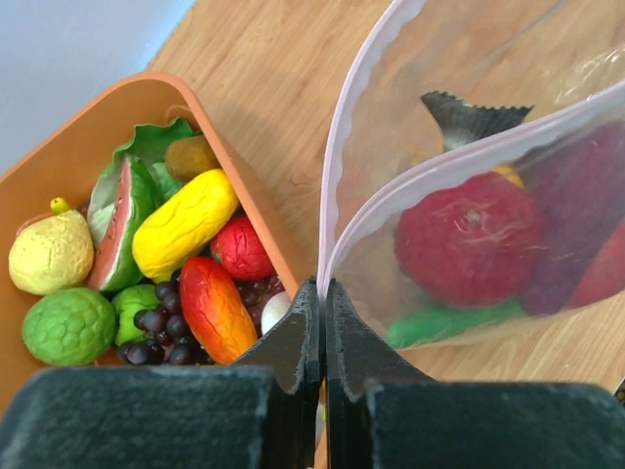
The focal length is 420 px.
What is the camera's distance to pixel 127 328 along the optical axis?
41.6 cm

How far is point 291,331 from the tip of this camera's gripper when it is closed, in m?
0.055

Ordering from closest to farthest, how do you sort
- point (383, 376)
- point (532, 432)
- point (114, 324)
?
point (532, 432), point (383, 376), point (114, 324)

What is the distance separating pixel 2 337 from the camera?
15.07 inches

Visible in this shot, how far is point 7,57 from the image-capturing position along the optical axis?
532 millimetres

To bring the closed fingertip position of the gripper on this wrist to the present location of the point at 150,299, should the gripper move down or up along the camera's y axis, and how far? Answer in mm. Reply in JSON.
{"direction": "down", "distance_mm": 46}

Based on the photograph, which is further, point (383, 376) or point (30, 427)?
point (383, 376)

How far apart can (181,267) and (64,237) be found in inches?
4.82

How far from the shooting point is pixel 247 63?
0.575 m

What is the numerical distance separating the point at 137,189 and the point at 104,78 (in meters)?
0.330

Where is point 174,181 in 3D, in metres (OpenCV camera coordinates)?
(-0.134, -0.052, 0.415)

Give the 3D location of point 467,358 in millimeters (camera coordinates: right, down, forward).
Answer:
(142, 113, 380)

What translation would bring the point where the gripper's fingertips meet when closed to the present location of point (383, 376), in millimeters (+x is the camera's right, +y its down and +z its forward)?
(8, 6, -77)

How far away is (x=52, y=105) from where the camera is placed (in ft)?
1.962

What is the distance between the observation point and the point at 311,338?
0.093 metres

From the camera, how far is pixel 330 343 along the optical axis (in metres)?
0.091

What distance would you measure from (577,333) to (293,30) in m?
0.485

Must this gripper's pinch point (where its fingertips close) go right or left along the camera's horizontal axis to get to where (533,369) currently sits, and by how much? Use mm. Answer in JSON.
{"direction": "right", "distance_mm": 189}

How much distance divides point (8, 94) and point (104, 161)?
229mm

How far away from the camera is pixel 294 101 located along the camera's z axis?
0.530m

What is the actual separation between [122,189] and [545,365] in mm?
420

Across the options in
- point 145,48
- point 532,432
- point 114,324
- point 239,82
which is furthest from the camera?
point 145,48

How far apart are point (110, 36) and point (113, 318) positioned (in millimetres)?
422

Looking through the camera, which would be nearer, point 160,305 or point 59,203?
point 160,305

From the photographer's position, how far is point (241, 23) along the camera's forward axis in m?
0.600

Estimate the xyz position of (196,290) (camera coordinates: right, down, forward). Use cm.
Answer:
(-9.8, 4.8, 36.3)

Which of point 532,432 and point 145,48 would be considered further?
point 145,48
